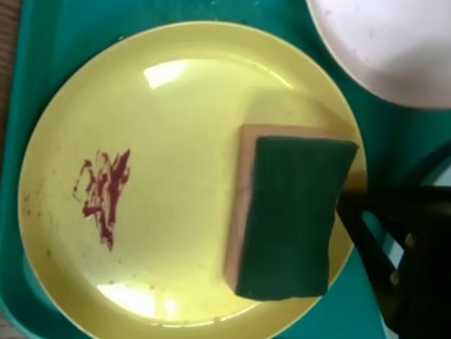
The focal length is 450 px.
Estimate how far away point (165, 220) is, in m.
0.254
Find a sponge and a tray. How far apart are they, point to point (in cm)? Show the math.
Sponge: at (295, 159), depth ≈ 22.3 cm
Tray: at (85, 11), depth ≈ 21.2 cm
Offset across the image ≈ 12.4 cm
Depth offset = 22.3 - 21.2 = 1.1 cm
Distance = √(offset across the image² + depth offset²) = √(12.4² + 1.1²) = 12.4 cm
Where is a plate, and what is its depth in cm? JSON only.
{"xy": [128, 177], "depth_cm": 24.1}
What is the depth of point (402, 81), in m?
0.251
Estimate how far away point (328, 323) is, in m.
0.303
